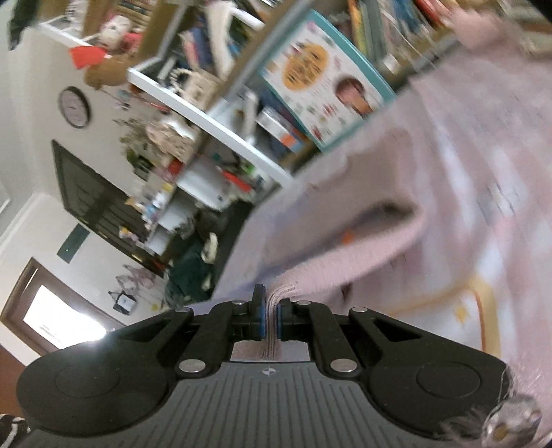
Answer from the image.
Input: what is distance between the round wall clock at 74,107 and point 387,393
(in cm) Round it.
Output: Just about 176cm.
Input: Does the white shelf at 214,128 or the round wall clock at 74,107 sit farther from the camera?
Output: That would be the round wall clock.
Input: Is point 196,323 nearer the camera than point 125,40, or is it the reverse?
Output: That would be point 196,323.
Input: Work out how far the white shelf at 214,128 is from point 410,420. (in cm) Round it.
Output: Estimated: 76cm.
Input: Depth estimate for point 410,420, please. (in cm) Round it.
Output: It's 3cm away.
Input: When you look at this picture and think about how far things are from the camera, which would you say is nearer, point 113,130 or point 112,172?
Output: Point 113,130 is nearer.
